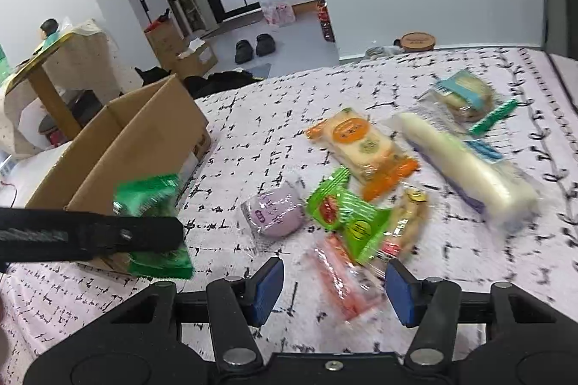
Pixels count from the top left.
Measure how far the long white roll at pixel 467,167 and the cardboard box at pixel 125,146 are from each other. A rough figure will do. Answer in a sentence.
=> The direct distance between the long white roll at pixel 467,167 and the cardboard box at pixel 125,146 works out to 28 cm.
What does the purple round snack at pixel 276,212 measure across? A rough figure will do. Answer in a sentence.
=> The purple round snack at pixel 276,212 is roughly 4 cm across.
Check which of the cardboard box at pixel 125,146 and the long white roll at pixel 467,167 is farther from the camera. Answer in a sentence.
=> Between the cardboard box at pixel 125,146 and the long white roll at pixel 467,167, the greater distance from the camera belongs to the cardboard box.
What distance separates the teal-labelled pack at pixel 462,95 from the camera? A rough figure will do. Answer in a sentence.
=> The depth of the teal-labelled pack at pixel 462,95 is 25 cm.
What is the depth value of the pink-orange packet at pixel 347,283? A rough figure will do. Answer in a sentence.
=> The distance between the lens and the pink-orange packet at pixel 347,283 is 18 cm.
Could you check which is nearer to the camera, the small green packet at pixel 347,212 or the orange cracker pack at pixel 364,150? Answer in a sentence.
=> Between the small green packet at pixel 347,212 and the orange cracker pack at pixel 364,150, the one that comes first in depth is the small green packet.
